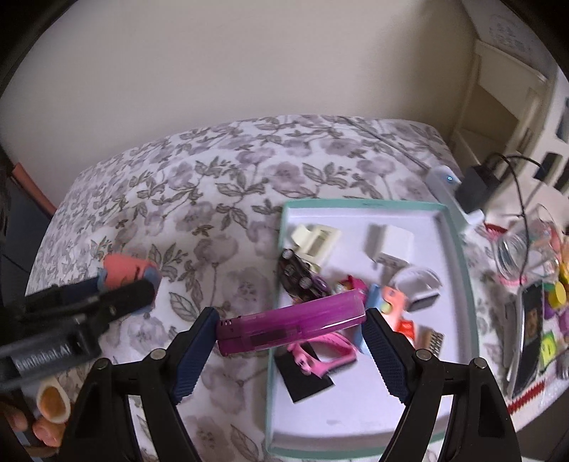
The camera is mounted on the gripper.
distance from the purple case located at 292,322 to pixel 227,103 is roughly 0.525 metres
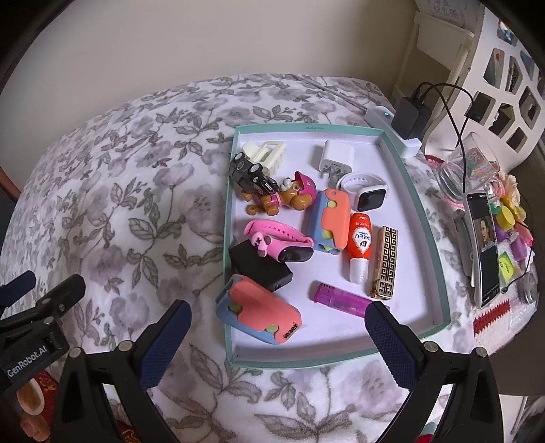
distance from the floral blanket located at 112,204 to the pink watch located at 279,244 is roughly 0.280 metres
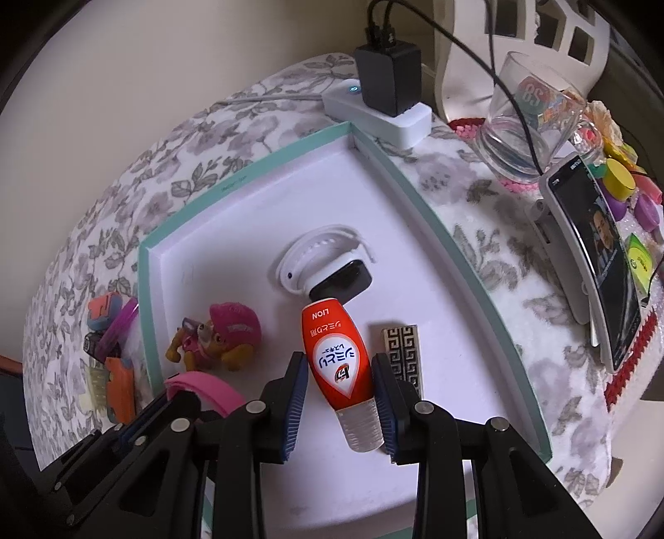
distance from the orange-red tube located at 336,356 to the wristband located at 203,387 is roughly 0.068 metres
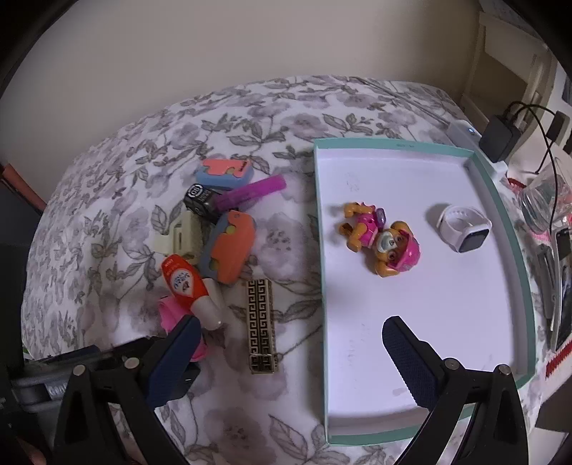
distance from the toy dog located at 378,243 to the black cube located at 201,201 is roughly 0.181 metres
